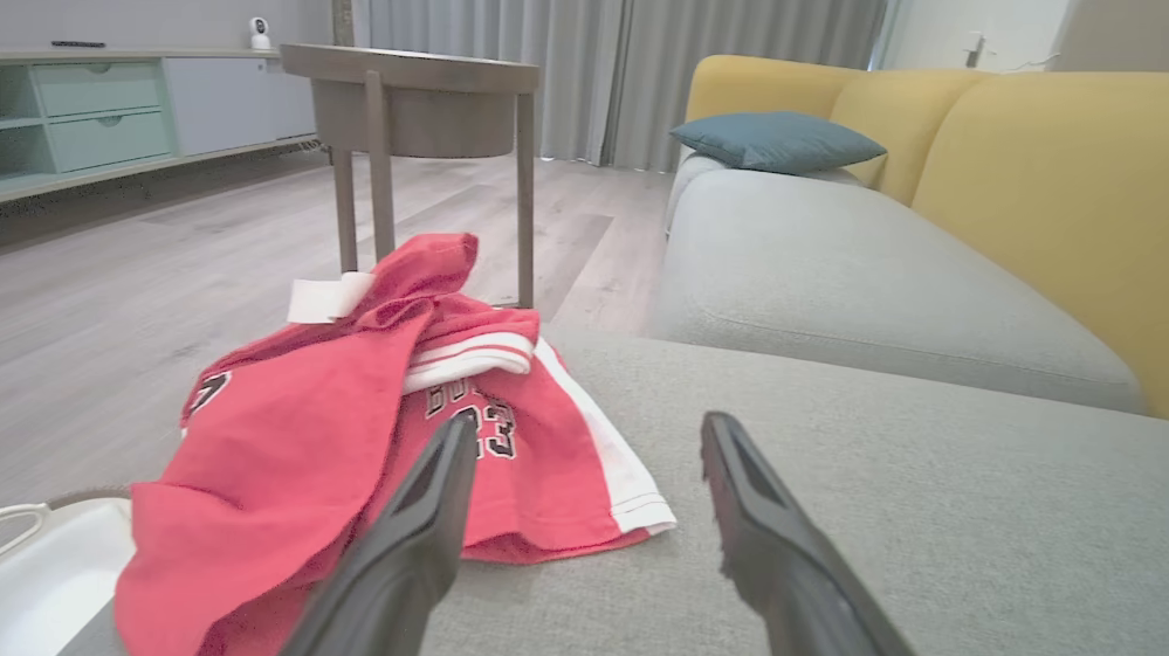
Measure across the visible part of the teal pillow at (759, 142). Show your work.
Real size ≈ 58.1 cm
Endpoints: (682, 142), (877, 142)
Apparent size = 877 - 682 = 195 px
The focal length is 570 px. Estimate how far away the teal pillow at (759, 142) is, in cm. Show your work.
Distance from the camera = focal length * real size / apparent size = 570 * 58.1 / 195 = 169.8 cm
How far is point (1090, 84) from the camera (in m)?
0.944
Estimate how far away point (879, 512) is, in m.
0.307
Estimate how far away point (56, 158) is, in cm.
158.2
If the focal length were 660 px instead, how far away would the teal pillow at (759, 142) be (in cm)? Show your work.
Distance from the camera = focal length * real size / apparent size = 660 * 58.1 / 195 = 196.6 cm
